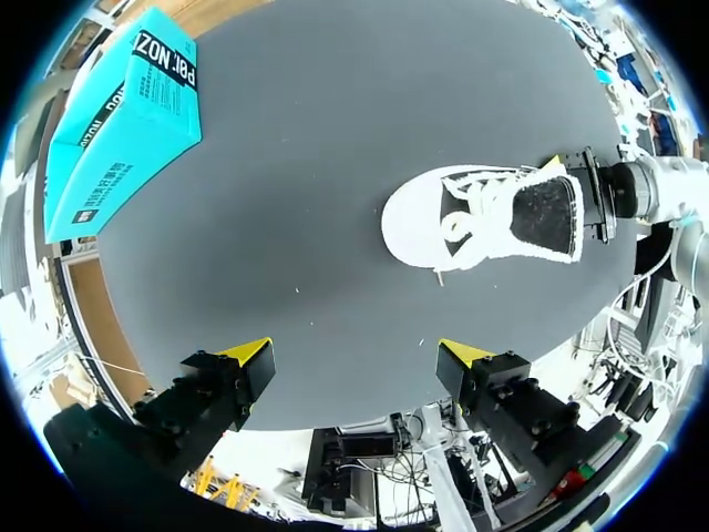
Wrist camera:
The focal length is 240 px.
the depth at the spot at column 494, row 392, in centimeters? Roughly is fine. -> 6 centimeters.
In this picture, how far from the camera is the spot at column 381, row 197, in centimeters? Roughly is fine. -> 24 centimeters.
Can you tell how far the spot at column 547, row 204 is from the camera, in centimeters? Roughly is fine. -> 13 centimeters.
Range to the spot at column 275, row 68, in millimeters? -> 209 millimeters.
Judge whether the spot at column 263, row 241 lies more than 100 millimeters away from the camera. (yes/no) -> Yes.
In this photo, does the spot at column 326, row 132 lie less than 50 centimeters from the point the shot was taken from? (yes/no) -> Yes.
